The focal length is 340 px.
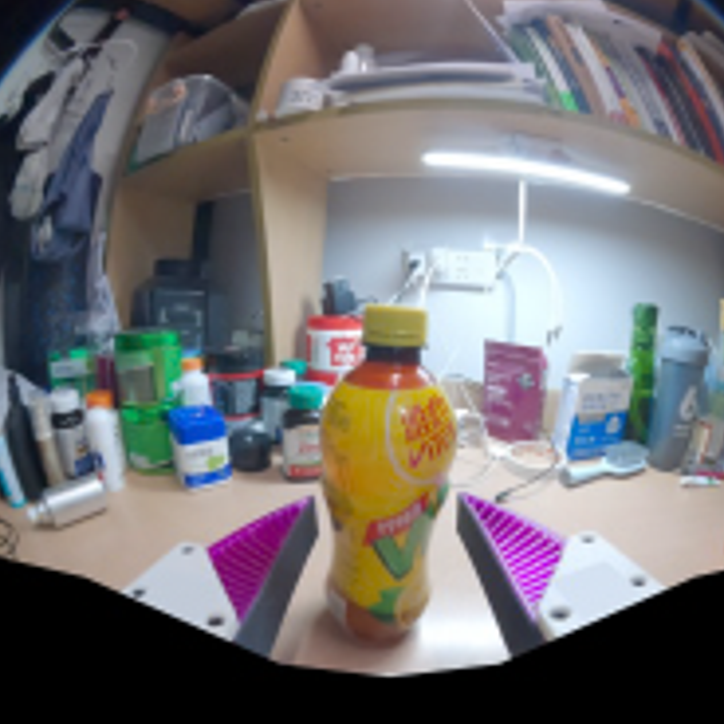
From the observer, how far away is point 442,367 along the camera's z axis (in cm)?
72.3

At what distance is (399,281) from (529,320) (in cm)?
29.1

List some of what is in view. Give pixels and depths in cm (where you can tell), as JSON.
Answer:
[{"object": "pink box", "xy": [521, 387], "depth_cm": 49.0}, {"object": "green bottle", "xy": [643, 367], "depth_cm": 41.3}, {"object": "pale desk", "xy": [678, 521]}]

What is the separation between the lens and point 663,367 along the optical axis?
0.360 meters

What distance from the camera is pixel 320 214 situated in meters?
0.617

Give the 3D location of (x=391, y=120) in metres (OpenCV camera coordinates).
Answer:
(0.030, -0.304, 0.352)

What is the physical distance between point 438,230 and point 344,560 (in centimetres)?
66.3

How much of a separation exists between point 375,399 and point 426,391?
0.022 meters

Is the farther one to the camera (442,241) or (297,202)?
(442,241)

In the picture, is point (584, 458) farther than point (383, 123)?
Yes

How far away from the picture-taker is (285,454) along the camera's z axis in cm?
38.5

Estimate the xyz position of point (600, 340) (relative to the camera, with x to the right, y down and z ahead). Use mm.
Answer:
(514, -49, 616)

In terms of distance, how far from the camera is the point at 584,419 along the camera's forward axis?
420 millimetres

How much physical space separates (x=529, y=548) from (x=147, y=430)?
0.402 metres

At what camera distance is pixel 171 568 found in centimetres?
7.7

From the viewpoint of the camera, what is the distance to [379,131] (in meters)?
0.389

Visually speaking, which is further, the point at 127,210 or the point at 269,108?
the point at 127,210

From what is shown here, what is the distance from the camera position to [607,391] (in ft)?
1.350
